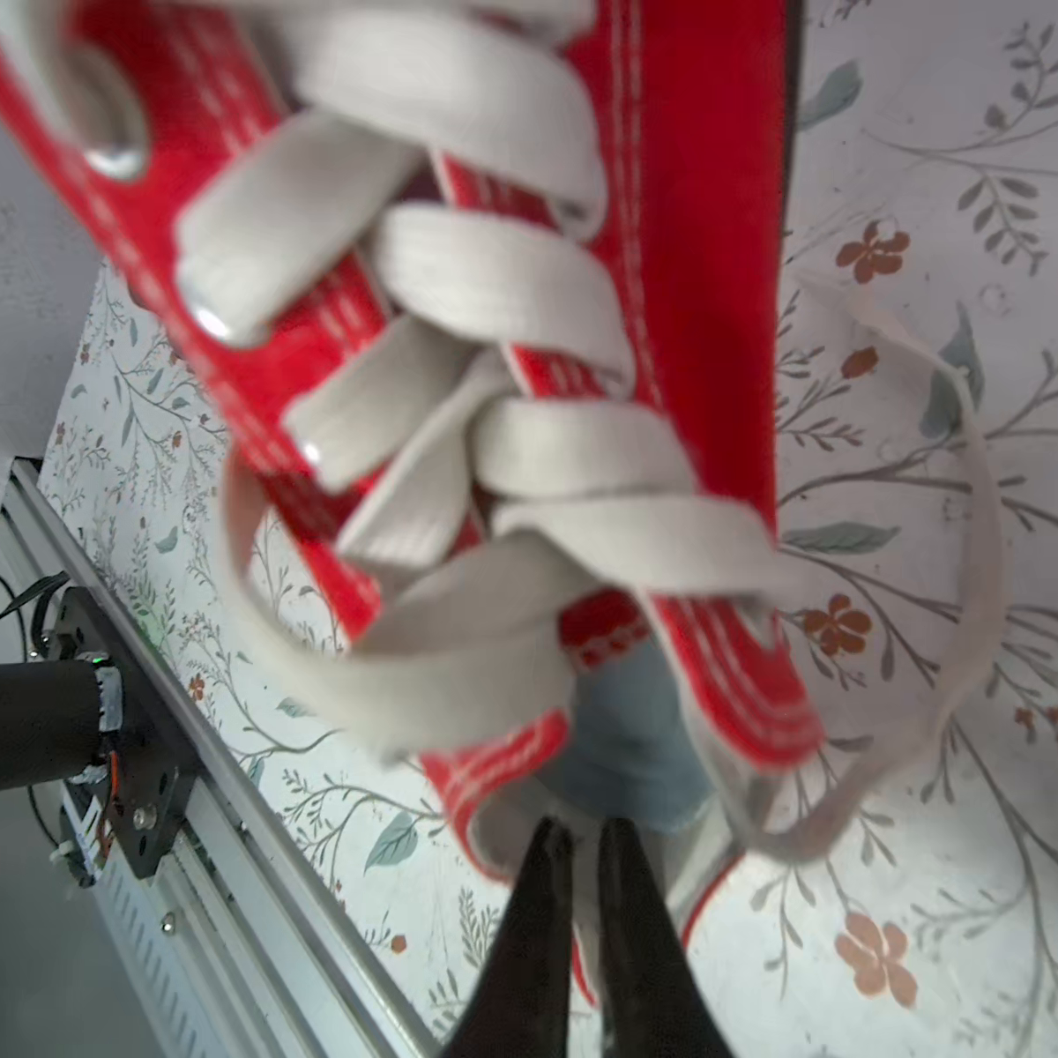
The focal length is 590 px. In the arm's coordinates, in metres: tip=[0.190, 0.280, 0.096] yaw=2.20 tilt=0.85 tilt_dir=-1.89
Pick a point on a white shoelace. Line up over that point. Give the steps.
White shoelace: at (418, 82)
Where the gripper would land: (754, 768)
Offset right in the picture: about 0.024 m (as if seen from straight overhead; perspective puts the point's pixel left of the landing spot)
Offset up in the picture: about 0.072 m
Picture right, in the arm's axes = (cos(yaw), sin(yaw)) = (cos(2.20), sin(2.20)) = (-0.589, 0.808)
Picture up, in the arm's axes = (-sin(yaw), cos(yaw)) = (-0.808, -0.589)
Move = offset right * picture right + offset up * picture up = 0.024 * (-0.589, 0.808) + 0.072 * (-0.808, -0.589) = (-0.072, -0.023) m
Goal = tip + move = (0.190, 0.280) + (-0.072, -0.023) = (0.118, 0.257) m
Length of the move = sqrt((-0.072)^2 + (-0.023)^2) = 0.076 m
Lined up before moving (within 0.02 m)? 0.076 >= 0.02, so no
